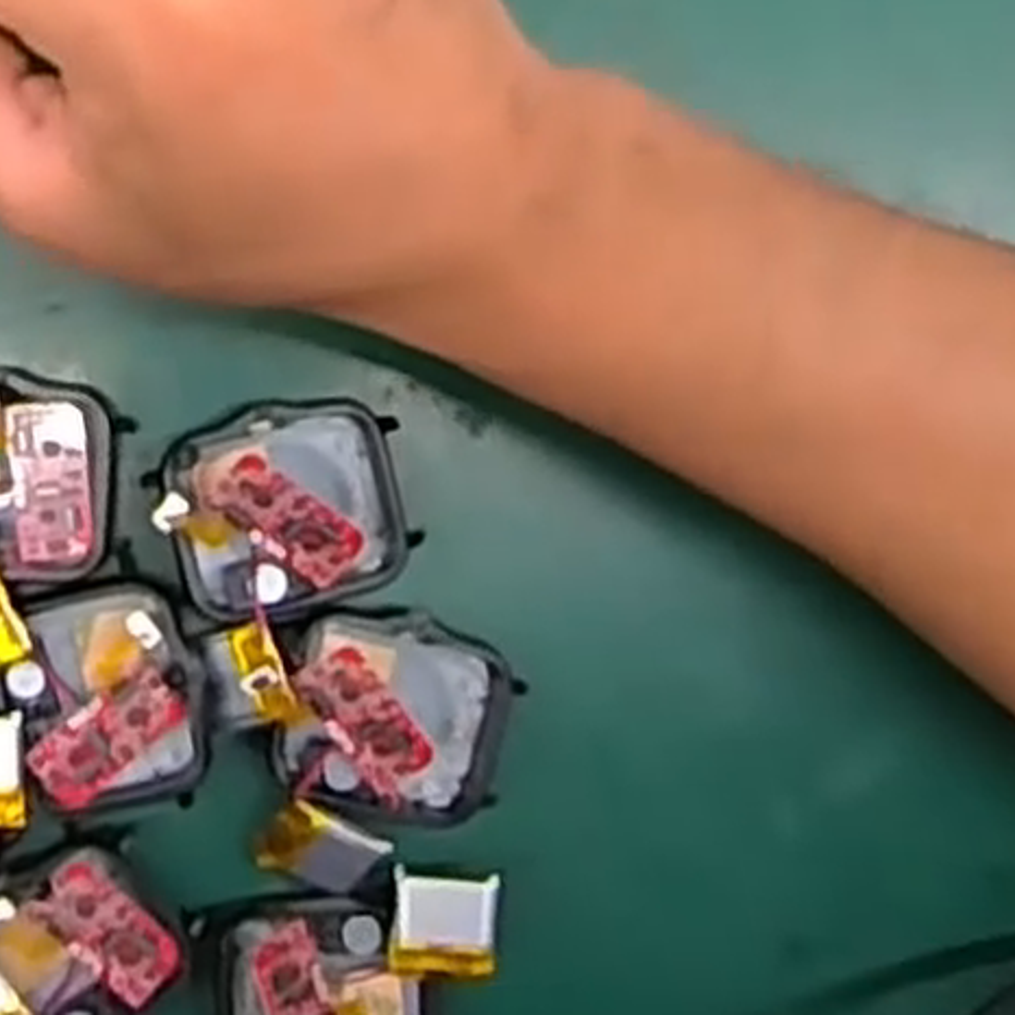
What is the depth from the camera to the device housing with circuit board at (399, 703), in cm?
32.6
